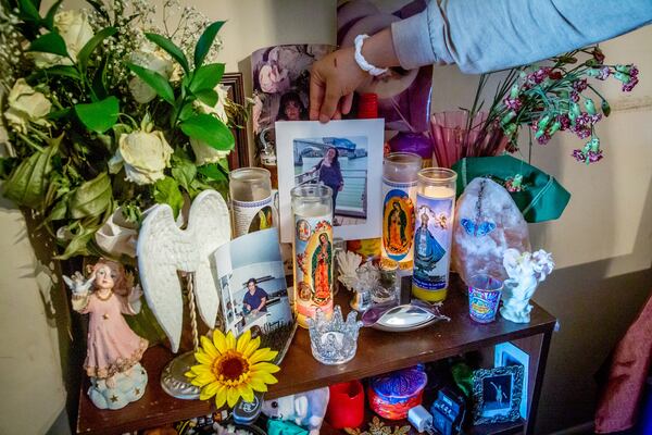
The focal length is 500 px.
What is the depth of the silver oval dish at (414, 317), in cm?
101.3
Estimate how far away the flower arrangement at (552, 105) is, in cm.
99.6
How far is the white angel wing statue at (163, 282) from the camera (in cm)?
80.1
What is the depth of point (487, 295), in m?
1.031
